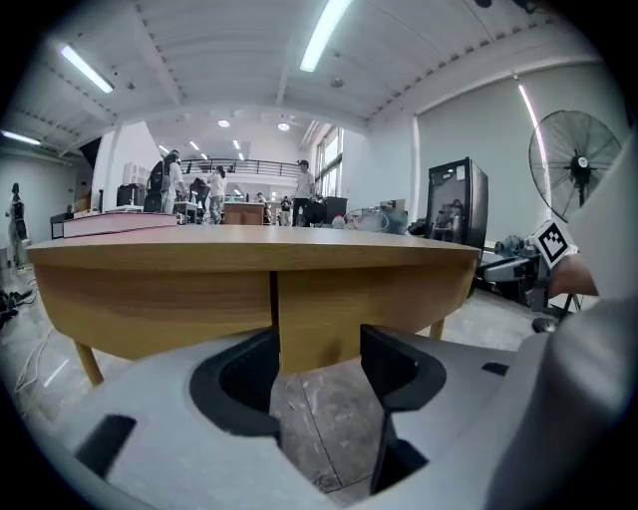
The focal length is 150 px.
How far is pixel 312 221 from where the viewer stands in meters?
3.23

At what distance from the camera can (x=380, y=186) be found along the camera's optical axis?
8.663ft

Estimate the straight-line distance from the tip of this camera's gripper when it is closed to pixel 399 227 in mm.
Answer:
2280

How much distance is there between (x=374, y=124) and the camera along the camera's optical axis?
2.52m

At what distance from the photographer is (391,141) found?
221.2 centimetres

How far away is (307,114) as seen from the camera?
7.368 feet

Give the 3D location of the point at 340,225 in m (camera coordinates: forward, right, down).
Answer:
(2.749, 0.422, -0.515)

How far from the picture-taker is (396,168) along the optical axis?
2.22 metres

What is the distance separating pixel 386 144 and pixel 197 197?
4.02m

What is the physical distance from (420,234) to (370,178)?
190.9cm

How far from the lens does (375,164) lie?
271.2 cm

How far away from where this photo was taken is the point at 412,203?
79.23 inches

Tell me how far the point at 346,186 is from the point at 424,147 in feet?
7.45

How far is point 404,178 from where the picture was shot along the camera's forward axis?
2085 millimetres

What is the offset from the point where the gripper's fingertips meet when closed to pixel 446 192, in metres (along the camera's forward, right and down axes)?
(0.790, 0.981, -0.521)

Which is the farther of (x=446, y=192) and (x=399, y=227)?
(x=399, y=227)

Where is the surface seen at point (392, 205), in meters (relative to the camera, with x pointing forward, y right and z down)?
(2.270, 1.231, -0.787)

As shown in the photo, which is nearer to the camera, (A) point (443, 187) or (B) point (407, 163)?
(A) point (443, 187)

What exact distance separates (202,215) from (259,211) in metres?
1.95

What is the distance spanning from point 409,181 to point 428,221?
4.385 feet

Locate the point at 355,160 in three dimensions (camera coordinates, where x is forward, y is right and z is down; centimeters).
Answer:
(338.9, 95.1, -234.5)

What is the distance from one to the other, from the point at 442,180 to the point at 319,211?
2482 mm
